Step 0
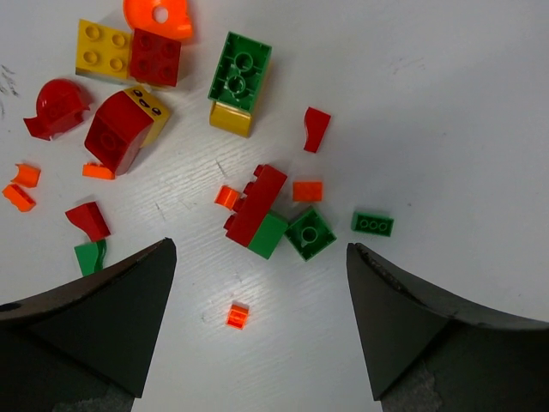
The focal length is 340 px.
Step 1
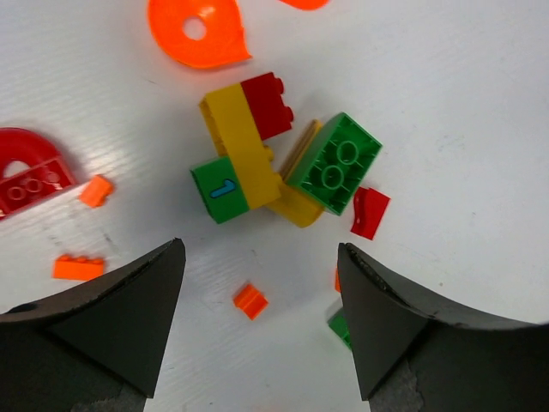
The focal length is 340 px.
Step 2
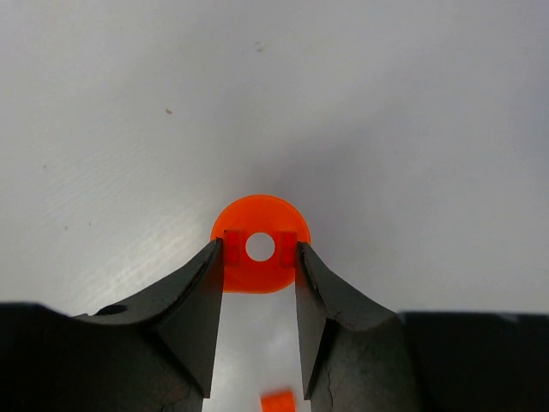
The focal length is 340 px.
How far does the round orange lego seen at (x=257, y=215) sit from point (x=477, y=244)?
0.21 metres
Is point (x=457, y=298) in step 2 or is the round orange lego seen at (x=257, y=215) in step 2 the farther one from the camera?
point (x=457, y=298) in step 2
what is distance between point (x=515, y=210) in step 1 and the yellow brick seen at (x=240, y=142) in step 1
0.26 metres
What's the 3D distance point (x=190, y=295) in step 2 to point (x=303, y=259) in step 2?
0.05 metres
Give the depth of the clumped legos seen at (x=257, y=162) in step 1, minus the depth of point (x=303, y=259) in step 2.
0.06 metres
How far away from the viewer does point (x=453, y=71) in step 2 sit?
0.27 metres
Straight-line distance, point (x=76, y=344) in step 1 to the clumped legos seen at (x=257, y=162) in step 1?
0.12 metres
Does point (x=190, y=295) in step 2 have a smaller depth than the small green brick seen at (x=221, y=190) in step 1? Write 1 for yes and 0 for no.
1
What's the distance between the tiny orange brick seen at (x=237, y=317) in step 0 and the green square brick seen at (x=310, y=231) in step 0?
0.10 metres
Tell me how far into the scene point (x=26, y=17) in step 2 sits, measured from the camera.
0.23 metres
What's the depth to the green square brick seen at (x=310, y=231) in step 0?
0.27 metres
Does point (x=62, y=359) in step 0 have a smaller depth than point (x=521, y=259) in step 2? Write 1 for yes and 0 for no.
1
